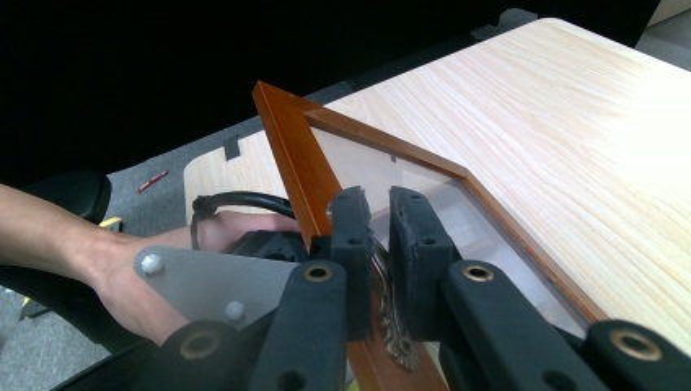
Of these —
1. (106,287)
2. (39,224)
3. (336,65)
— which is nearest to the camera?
(106,287)

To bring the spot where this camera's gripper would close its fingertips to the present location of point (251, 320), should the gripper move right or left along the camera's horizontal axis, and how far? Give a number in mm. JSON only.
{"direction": "left", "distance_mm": 39}

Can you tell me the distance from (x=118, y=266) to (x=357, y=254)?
17.2cm

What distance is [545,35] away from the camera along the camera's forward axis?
51.4cm

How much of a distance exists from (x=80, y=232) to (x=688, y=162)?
1.629 feet

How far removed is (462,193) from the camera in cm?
29.3

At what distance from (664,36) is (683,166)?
1771mm

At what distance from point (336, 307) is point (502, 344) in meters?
0.03

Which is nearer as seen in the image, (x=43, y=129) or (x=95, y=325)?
(x=95, y=325)

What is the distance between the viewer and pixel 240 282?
0.378 ft

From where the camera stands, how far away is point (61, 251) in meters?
0.21

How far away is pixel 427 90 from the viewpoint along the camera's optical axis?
0.49 meters

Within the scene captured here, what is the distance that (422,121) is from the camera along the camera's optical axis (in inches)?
17.59

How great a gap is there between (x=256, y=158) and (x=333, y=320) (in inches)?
17.15

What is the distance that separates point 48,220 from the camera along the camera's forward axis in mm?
217

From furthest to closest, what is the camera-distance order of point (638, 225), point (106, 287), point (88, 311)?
point (88, 311)
point (638, 225)
point (106, 287)

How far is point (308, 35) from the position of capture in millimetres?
755

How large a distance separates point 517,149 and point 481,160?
0.04m

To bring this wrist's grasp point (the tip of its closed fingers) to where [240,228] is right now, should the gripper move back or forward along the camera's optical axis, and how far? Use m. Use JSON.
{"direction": "forward", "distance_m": 0.078}

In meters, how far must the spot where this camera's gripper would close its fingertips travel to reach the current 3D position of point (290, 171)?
0.05

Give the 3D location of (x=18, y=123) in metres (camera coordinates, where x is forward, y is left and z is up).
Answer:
(0.634, 0.588, 0.130)

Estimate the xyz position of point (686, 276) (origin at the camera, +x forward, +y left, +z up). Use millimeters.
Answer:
(266, -258, -61)

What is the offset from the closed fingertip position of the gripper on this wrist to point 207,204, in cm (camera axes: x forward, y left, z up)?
(8.4, 8.5, 0.1)

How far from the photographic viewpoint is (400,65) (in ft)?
2.88

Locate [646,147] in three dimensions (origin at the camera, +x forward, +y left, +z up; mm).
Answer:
(349, -299, 47)

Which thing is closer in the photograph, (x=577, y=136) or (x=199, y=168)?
(x=577, y=136)

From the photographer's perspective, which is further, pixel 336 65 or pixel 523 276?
pixel 336 65
